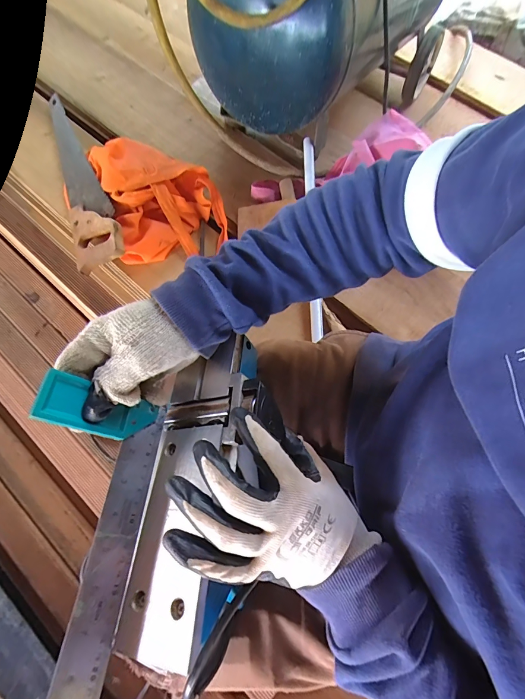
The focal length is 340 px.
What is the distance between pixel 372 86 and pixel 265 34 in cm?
47.4

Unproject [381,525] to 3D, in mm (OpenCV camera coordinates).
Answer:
(99, 146, 280)

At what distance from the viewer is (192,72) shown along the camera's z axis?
2.984 feet

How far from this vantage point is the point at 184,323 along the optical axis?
292 millimetres

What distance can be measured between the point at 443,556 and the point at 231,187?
0.724 m

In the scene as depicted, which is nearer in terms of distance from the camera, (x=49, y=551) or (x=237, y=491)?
(x=237, y=491)

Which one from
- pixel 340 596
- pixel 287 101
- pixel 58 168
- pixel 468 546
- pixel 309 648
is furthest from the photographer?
pixel 58 168

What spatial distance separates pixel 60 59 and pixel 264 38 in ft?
2.322

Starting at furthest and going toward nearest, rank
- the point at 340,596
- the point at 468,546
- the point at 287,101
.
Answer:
the point at 287,101 > the point at 340,596 > the point at 468,546

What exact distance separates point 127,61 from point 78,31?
0.225m

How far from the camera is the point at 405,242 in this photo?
296mm

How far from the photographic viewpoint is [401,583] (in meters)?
0.256

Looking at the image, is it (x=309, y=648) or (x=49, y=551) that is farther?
(x=49, y=551)

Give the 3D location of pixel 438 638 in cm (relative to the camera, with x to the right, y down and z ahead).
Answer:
(12.4, 20.5, 23.9)

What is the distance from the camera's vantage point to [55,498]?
783 mm

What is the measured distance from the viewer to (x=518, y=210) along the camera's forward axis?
0.665 feet

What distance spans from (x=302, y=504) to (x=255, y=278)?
19.2 centimetres

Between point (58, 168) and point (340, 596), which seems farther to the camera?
point (58, 168)

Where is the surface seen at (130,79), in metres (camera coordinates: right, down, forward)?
(-0.327, -0.673, 0.840)

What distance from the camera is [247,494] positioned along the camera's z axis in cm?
23.4

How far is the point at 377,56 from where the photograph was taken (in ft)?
2.436

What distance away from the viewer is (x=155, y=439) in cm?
32.1
